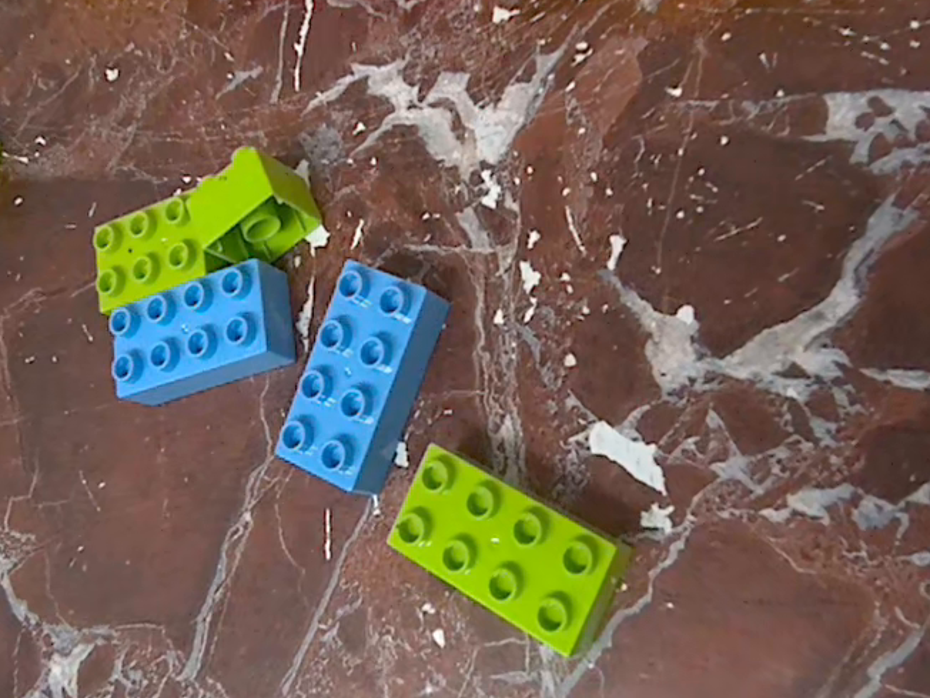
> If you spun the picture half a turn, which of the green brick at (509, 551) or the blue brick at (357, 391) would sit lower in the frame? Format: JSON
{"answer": "the blue brick"}
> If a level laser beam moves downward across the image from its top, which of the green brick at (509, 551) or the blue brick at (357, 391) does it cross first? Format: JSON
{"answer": "the blue brick"}
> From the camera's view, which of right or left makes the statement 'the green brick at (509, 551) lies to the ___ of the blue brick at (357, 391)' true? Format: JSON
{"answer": "right"}
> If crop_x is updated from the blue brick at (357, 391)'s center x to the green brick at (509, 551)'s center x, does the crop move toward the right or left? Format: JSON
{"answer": "right"}
